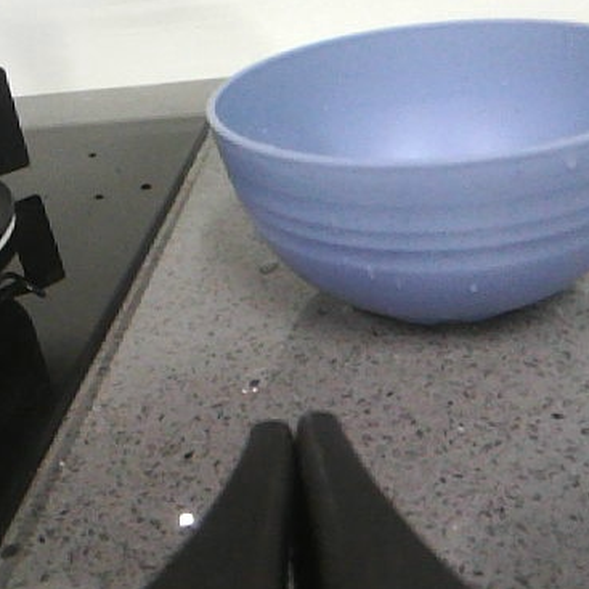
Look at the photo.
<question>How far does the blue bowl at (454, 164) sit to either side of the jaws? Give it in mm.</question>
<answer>Right 38 millimeters</answer>
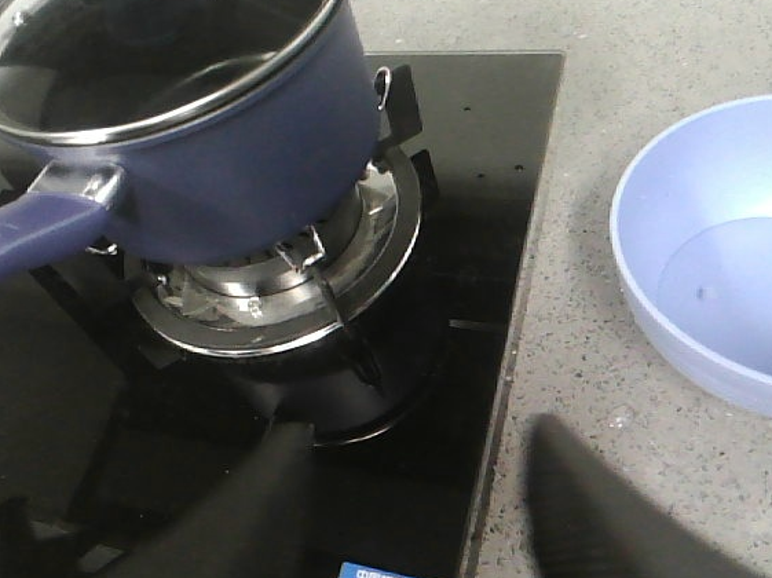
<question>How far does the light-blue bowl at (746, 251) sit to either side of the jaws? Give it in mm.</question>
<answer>Right 161 millimeters</answer>
